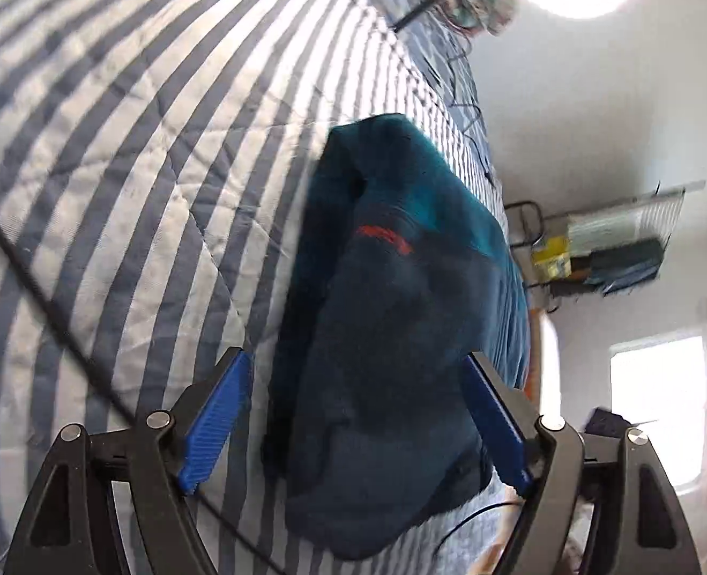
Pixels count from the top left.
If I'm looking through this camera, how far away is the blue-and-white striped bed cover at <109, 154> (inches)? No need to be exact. about 4 in
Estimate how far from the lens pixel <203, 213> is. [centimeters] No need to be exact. about 14 cm
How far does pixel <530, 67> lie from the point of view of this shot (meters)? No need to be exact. about 1.27 m
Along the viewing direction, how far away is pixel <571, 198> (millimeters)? about 2097 mm
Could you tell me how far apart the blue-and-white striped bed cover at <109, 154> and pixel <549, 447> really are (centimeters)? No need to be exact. about 18 cm
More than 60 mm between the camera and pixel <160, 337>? yep
